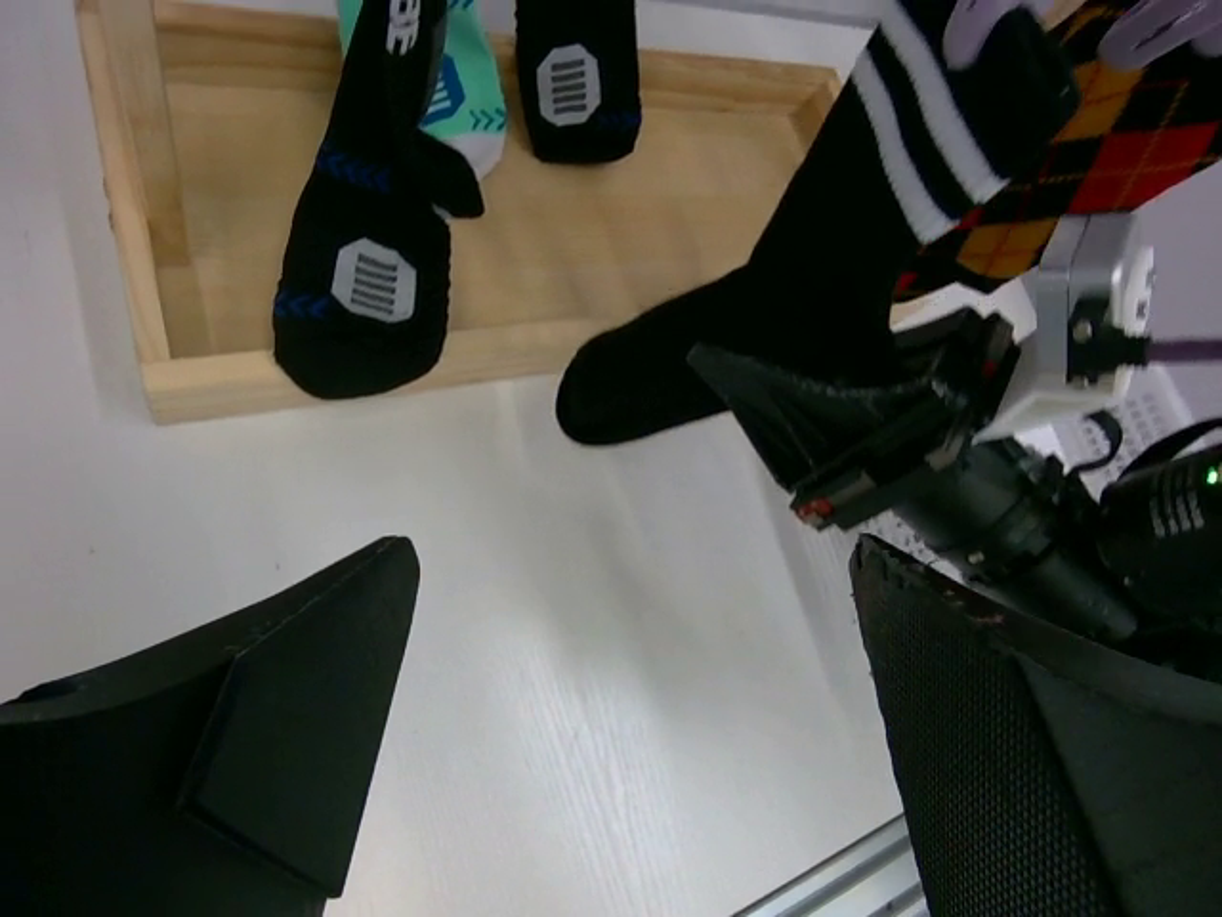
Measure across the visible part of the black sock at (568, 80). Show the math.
Physical size ≈ 8.5 cm
Opposite edges: (519, 83), (638, 77)
Apparent size = √((638 - 519)² + (83 - 77)²) = 119 px
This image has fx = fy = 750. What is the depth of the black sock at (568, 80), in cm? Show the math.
Depth = focal length × physical size / apparent size = 750 × 8.5 / 119 = 53.6 cm
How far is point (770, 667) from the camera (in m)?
0.51
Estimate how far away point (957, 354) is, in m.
0.27
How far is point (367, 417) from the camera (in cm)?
44.7
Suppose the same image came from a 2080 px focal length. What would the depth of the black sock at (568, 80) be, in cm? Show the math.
Depth = focal length × physical size / apparent size = 2080 × 8.5 / 119 = 148.6 cm
